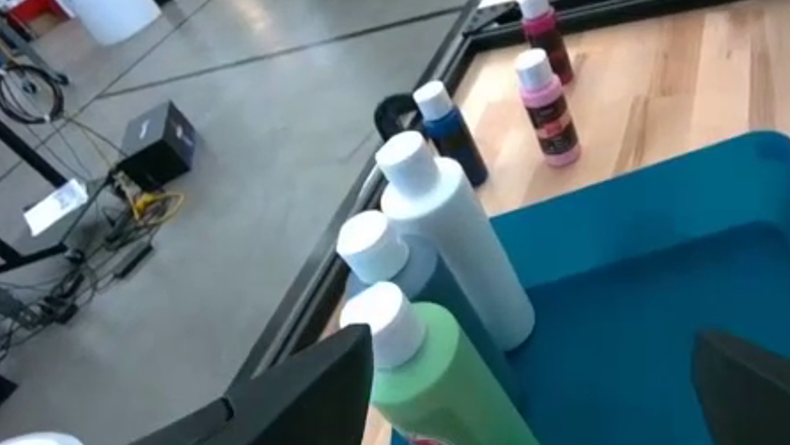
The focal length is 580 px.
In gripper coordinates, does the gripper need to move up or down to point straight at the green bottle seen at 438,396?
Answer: Down.
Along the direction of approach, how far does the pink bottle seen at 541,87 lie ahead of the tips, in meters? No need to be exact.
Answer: About 0.38 meters.
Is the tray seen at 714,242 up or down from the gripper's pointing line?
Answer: Down.
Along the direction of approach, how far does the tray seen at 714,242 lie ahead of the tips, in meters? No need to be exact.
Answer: About 0.27 meters.
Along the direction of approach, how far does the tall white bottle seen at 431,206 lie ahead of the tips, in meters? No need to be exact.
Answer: About 0.19 meters.
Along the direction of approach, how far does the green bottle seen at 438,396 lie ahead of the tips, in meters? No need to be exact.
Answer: About 0.10 meters.
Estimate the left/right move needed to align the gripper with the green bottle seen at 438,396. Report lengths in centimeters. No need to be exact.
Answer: 3 centimeters to the left.
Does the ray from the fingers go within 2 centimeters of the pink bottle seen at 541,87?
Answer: no
